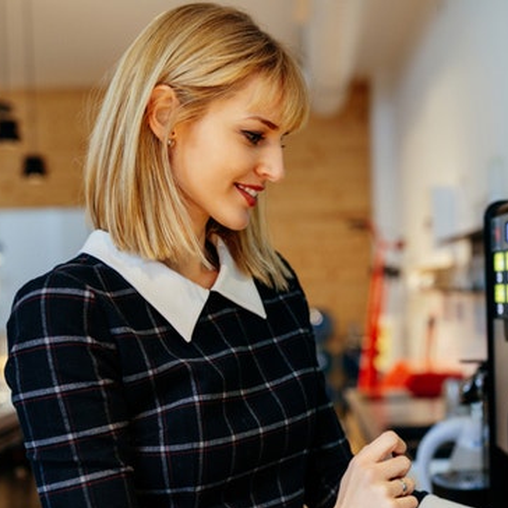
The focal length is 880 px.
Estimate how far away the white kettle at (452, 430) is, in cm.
183.0
